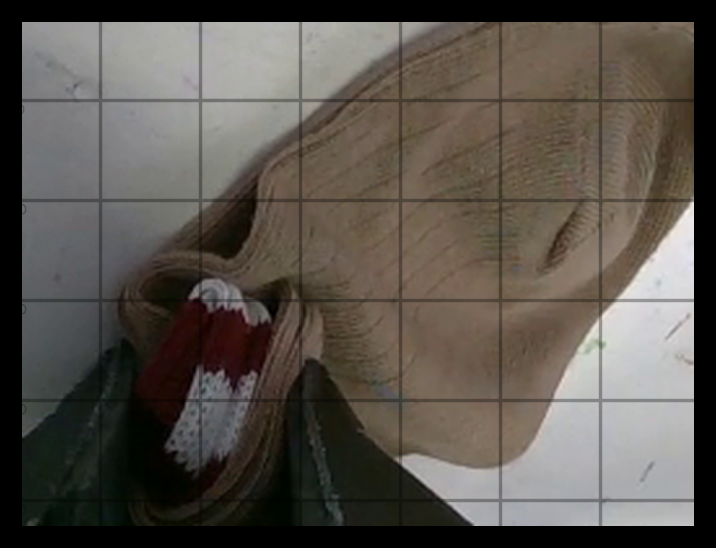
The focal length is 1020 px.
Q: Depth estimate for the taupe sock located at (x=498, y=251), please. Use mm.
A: 175 millimetres
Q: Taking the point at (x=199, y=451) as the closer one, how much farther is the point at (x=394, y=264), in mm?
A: 28 millimetres
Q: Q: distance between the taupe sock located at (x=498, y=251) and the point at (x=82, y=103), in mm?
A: 79 millimetres
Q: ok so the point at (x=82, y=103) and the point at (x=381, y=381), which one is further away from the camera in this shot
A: The point at (x=381, y=381)
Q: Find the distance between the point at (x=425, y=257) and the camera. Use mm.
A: 167 millimetres
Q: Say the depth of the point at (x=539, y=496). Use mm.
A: 254 millimetres
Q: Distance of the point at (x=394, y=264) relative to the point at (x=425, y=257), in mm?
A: 6 millimetres
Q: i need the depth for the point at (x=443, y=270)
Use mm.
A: 171 millimetres
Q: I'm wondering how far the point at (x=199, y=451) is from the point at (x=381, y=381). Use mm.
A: 44 millimetres
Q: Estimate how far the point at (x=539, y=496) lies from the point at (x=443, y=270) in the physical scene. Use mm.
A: 103 millimetres
